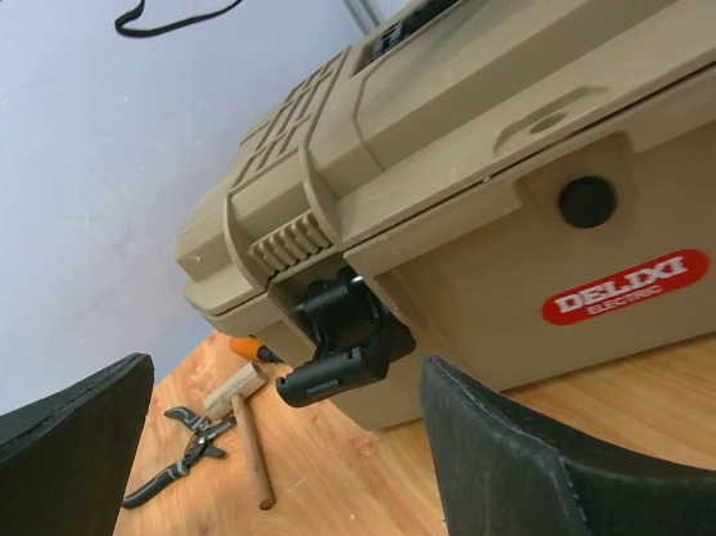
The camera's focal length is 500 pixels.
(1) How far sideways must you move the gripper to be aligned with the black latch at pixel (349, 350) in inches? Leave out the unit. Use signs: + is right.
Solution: +1.1
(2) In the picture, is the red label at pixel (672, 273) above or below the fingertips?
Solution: above
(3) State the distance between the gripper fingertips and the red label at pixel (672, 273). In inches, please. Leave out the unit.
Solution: 8.6
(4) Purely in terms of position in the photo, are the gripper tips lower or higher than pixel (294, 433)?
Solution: higher
